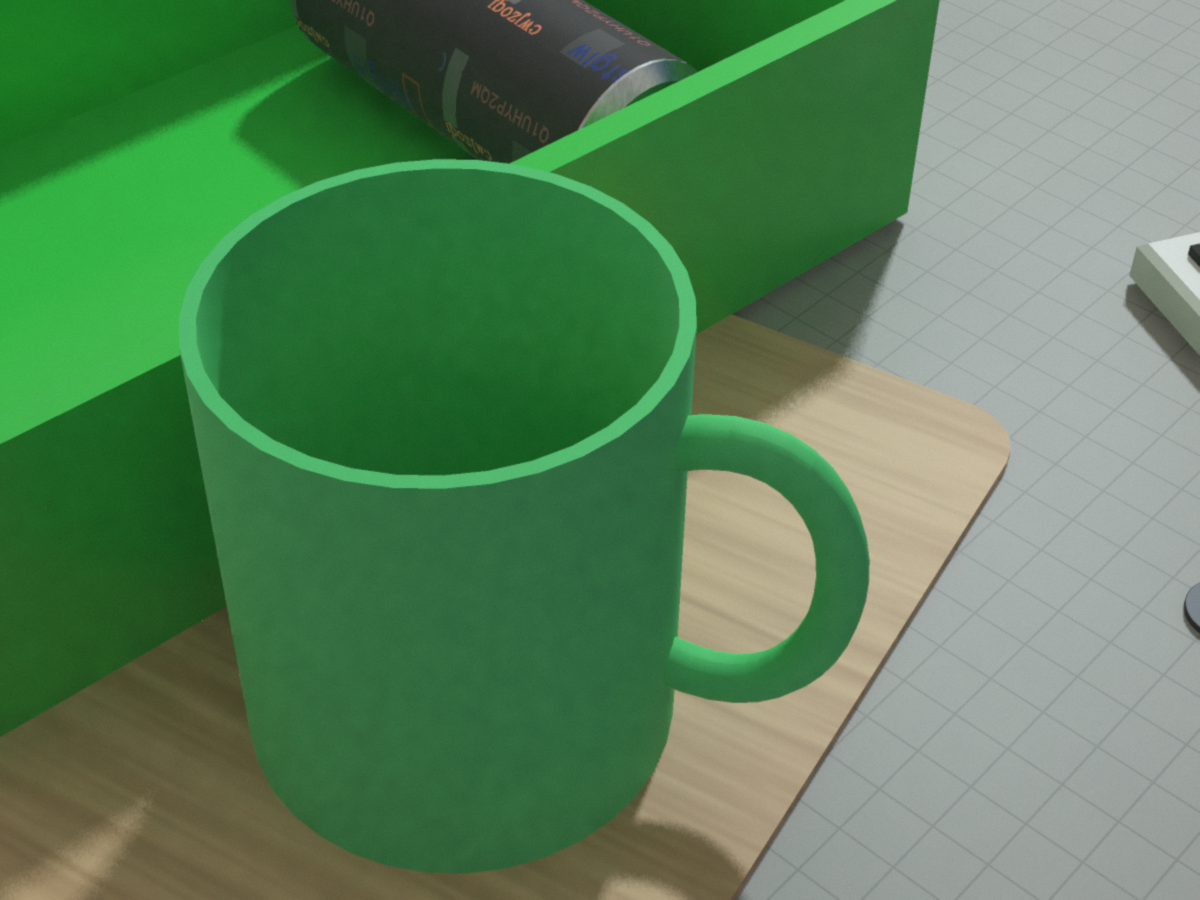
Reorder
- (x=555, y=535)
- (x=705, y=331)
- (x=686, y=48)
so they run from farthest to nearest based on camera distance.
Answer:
(x=686, y=48), (x=705, y=331), (x=555, y=535)

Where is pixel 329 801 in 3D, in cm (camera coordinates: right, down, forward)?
(-5.3, 6.9, 37.4)

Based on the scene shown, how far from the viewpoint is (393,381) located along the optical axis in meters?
0.403

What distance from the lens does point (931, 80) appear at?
1.958 feet

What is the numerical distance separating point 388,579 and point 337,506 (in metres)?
0.017

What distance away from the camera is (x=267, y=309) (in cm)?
36.8

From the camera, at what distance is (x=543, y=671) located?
13.48 inches

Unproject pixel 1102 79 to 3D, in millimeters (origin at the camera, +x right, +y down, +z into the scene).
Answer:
(158, -117, 599)

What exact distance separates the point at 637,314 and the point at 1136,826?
0.149 metres

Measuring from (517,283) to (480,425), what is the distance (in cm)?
4.2

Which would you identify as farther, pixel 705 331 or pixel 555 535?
pixel 705 331

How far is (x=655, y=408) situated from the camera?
0.320m

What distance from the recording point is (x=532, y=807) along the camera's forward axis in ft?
1.211

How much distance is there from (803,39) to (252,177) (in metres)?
0.171

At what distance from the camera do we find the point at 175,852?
0.382 metres

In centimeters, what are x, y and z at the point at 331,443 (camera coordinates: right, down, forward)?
(-5.7, -0.1, 40.5)

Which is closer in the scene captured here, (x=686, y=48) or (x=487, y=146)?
(x=487, y=146)

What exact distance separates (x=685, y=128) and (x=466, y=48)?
0.301ft

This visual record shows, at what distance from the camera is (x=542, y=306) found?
0.388m

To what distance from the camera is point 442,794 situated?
361mm

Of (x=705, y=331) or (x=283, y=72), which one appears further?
(x=283, y=72)

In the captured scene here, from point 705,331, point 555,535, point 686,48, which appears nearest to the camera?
point 555,535

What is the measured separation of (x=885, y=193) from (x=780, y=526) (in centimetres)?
12.4
